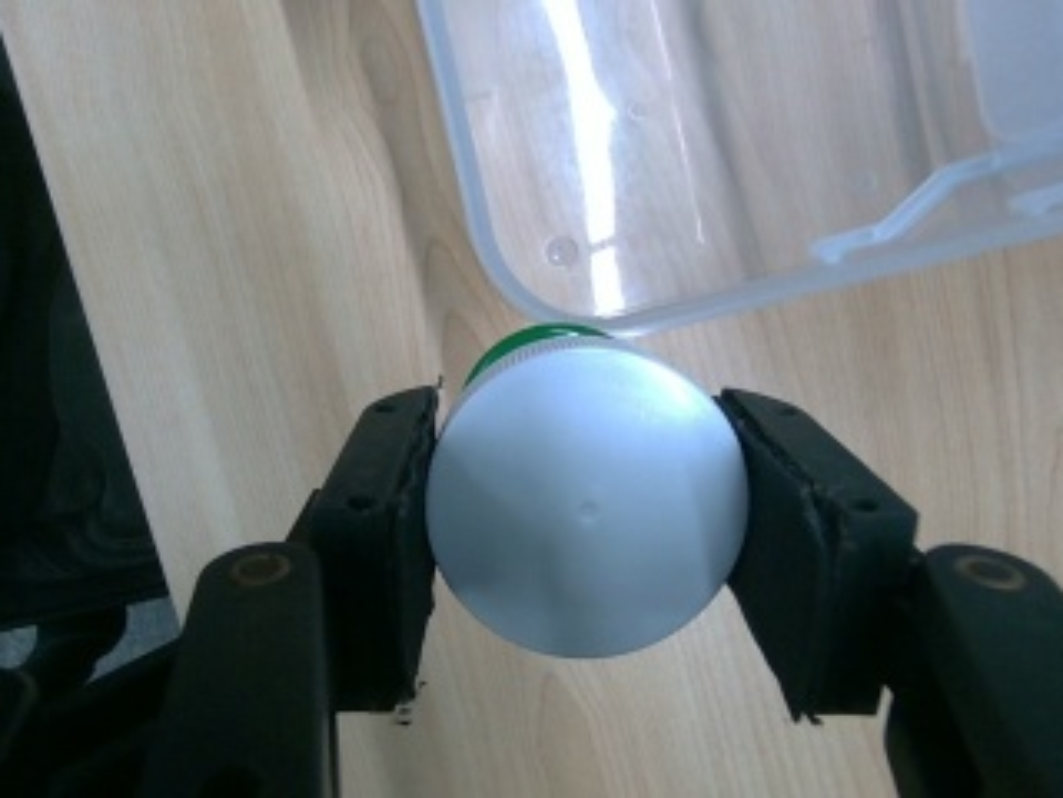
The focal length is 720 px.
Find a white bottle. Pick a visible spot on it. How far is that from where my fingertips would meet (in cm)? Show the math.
Where the fingertips would meet: pixel (570, 440), depth ≈ 11.2 cm
White bottle: pixel (582, 503), depth ≈ 8.7 cm
Ahead = object depth − fingertip depth = 8.7 − 11.2 = -2.5 cm
Right of the fingertips ≈ -0.1 cm
Down from the fingertips ≈ 0.6 cm
Total distance = √(ahead² + right² + down²) = √((-2.5)² + (-0.1)² + 0.6²) = 2.6 cm
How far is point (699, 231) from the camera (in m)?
0.278
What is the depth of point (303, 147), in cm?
27.0
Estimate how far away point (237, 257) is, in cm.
27.2
